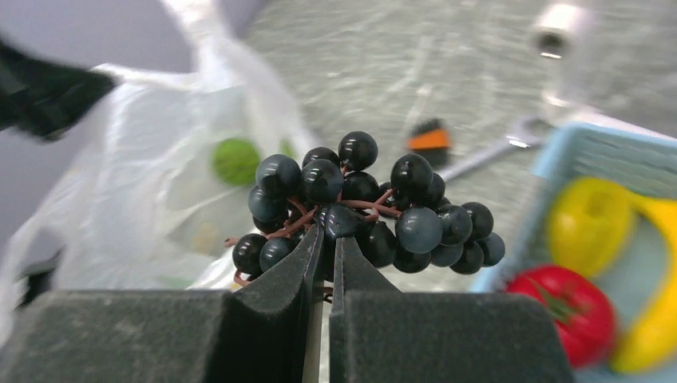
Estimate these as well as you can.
Question: How much more distant than the spot at column 97, row 104 is the spot at column 96, row 62? Roughly is fine.
Answer: 273 millimeters

Question: How much distance separates the camera from the yellow oval fruit at column 589, row 214? Roughly is fine.
Answer: 297 millimeters

Question: Relative to the spot at column 367, row 223, how far back does the spot at column 74, row 42 sit? Roughly is fine.
Answer: 446 millimeters

Question: How far back from the lens is the spot at column 334, row 219? Roughly is fine.
Answer: 136 millimeters

Question: Determine whether the spot at column 251, row 257 is positioned at a distance of less than 61 millimeters from the camera. Answer yes or no.
Answer: no

Question: Let me know the depth of the spot at column 560, row 160. Roughly is fine.
Answer: 318 millimeters

